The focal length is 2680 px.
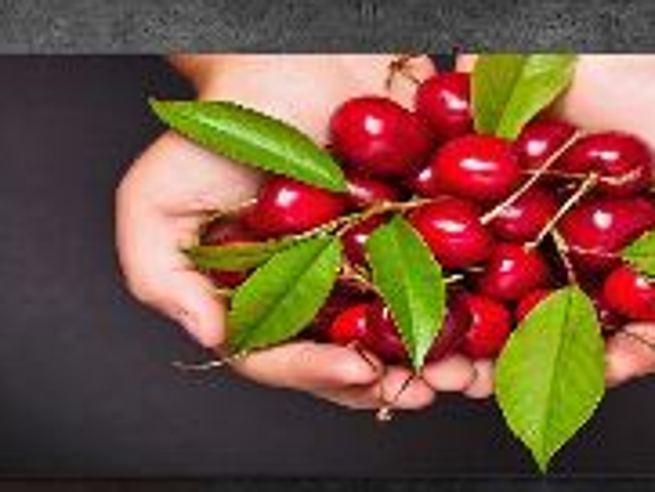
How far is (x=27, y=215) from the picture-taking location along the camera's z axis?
2513mm

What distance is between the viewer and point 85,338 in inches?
98.7

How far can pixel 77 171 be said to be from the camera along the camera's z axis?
2503 mm

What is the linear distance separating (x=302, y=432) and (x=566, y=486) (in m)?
0.25

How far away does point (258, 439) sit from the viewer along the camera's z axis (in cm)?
248

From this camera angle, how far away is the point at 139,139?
2.49m

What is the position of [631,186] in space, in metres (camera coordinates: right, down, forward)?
(0.27, -0.05, 2.41)

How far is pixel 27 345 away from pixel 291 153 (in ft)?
1.00

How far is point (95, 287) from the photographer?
8.22 ft

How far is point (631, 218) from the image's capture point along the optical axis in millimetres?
2415

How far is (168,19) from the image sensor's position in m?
2.48

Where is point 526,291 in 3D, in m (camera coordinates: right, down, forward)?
(0.18, 0.04, 2.44)

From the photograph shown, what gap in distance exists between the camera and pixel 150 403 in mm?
2496

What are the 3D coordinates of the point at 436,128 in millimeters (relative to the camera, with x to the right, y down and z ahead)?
(99, -106, 2445)
